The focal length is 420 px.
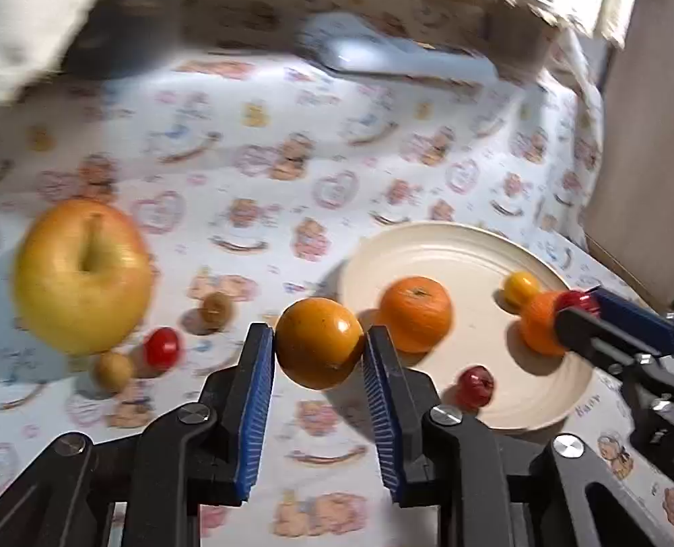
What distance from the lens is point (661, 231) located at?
351 mm

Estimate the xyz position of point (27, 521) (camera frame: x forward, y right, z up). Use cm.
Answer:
(4.7, -5.2, -4.5)

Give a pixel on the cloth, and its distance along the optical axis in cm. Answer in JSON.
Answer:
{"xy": [316, 157], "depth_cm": 28.2}

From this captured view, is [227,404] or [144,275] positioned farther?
[144,275]

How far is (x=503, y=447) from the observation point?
0.079 meters

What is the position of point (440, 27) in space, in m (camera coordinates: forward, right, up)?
(0.369, 0.113, 0.254)

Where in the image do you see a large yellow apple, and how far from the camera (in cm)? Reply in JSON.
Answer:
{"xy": [84, 275], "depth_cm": 18.7}

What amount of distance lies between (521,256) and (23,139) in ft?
1.233

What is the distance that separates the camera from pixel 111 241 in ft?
0.648

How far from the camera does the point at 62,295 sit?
6.92 inches

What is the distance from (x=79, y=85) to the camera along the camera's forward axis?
0.585ft

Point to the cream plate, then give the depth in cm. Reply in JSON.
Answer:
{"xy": [552, 386], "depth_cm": 25.2}

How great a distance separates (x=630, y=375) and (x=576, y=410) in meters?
0.141

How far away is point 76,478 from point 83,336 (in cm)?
15.2

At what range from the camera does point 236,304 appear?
0.278m

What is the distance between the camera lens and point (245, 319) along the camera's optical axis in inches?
10.61

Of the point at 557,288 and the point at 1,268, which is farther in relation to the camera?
the point at 557,288

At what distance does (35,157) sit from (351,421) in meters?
0.238

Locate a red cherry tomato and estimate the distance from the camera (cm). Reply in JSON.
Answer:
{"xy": [163, 347], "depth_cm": 22.1}

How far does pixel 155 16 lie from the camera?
0.183 meters

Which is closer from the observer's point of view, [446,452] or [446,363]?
[446,452]
